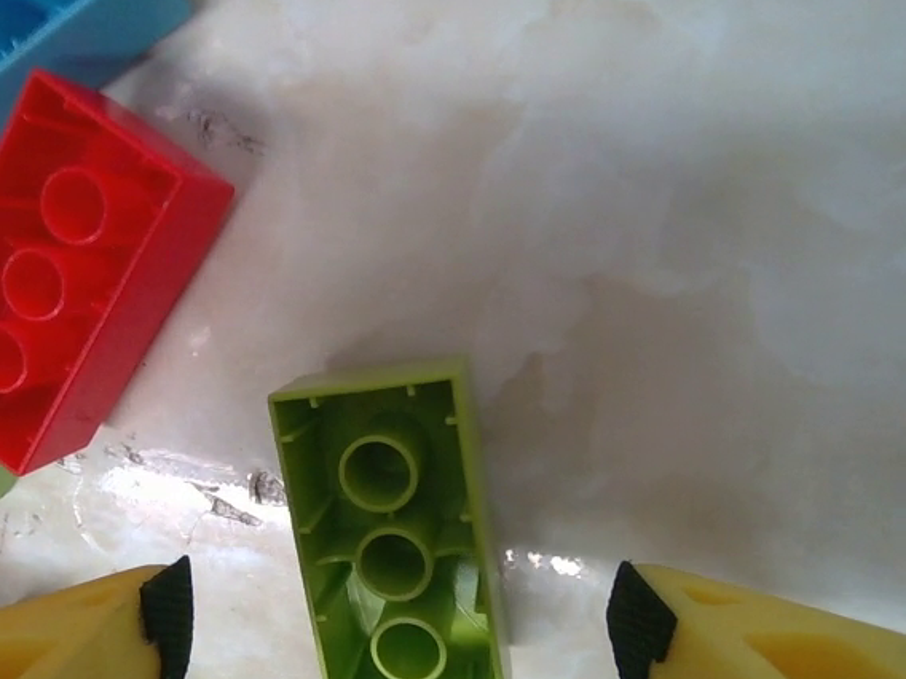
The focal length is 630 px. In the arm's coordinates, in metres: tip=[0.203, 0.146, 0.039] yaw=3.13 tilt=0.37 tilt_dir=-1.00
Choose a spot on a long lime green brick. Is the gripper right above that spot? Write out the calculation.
Long lime green brick: pixel (372, 427)
Where the gripper would land: (419, 547)
Offset right in the image ≈ -0.008 m
Offset up in the image ≈ 0.020 m
Image right, in the arm's axes = (cos(yaw), sin(yaw)) = (cos(3.13), sin(3.13)) = (-1.000, 0.012)
Image up, in the arm's axes = (-sin(yaw), cos(yaw)) = (-0.012, -1.000)
Move = offset right × image right + offset up × image up = -0.008 × (-1.000, 0.012) + 0.020 × (-0.012, -1.000) = (0.008, -0.020) m
New position = tip + move = (0.203, 0.146) + (0.008, -0.020) = (0.211, 0.126) m
Length of the move = √(0.008² + (-0.020)²) = 0.022 m
Lined up (within 0.02 m)? 0.022 ≥ 0.02, so no
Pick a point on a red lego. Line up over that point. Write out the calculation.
Red lego: pixel (93, 220)
Where the gripper would land: (419, 547)
Offset right in the image ≈ -0.055 m
Offset up in the image ≈ 0.056 m
Image right, in the arm's axes = (cos(yaw), sin(yaw)) = (cos(3.13), sin(3.13)) = (-1.000, 0.012)
Image up, in the arm's axes = (-sin(yaw), cos(yaw)) = (-0.012, -1.000)
Move = offset right × image right + offset up × image up = -0.055 × (-1.000, 0.012) + 0.056 × (-0.012, -1.000) = (0.054, -0.057) m
New position = tip + move = (0.203, 0.146) + (0.054, -0.057) = (0.257, 0.089) m
Length of the move = √(0.054² + (-0.057)²) = 0.079 m
Lined up to begin with (within 0.02 m)? 0.079 ≥ 0.02, so no
